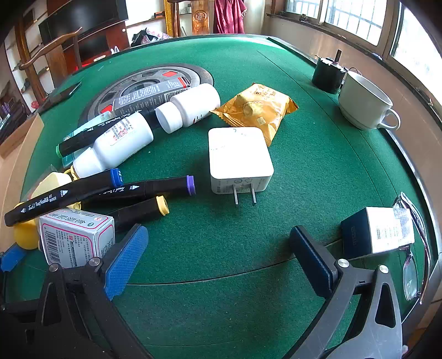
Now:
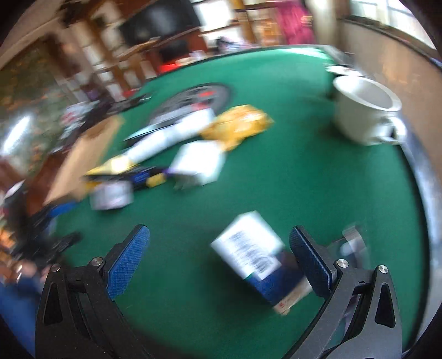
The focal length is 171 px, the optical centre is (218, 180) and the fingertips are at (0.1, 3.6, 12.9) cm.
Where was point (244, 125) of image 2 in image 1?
[277, 107]
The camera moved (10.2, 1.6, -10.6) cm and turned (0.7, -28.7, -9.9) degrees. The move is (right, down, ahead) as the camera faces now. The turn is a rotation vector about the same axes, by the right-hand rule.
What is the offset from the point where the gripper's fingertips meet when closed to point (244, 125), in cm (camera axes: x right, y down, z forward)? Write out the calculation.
In image 1: (277, 107)
Lens distortion: large, but it mostly cancels out here
With the camera's turn undone = (277, 107) rotated by (-0.7, 28.7, 9.9) degrees = (425, 104)
Disparity in x = 425 - 244 = 181 px
Pixels from centre = 425 - 218 = 207 px
Depth = (focal length × move right - pixels from centre × move ahead) / disparity = (171 × 10.2 - 207 × (-10.6)) / 181 = (1744.2 - (-2194.2)) / 181 = 3938.4 / 181 = 21.8 cm
Right of the camera ≈ 3.4 cm
Down from the camera ≈ -7.2 cm
Offset = (right, down, depth) - fingertips = (3.4, -7.2, 21.8) - (0.1, 3.6, 12.9) = (3.3, -10.8, 8.9) cm
Would closing now pinch that exact spot? no
